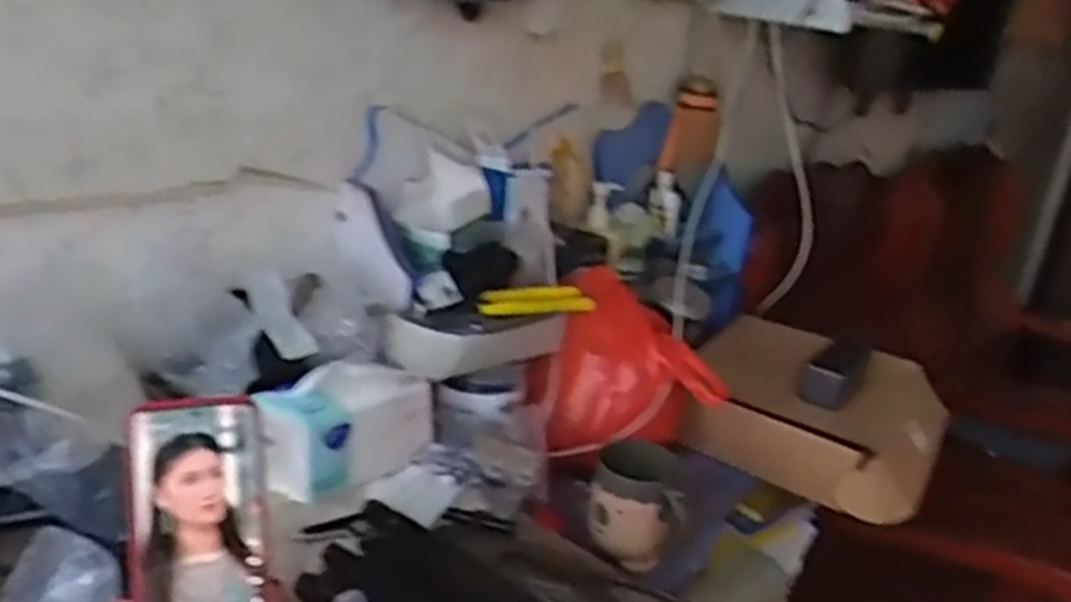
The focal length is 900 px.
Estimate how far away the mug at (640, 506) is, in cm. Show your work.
Edges: (637, 439), (637, 573)
Physical span ~ 13.5 cm
Apparent span = 573 - 439 = 134 px
Distance from the camera = focal length * physical span / apparent span = 900 * 13.5 / 134 = 90.7 cm
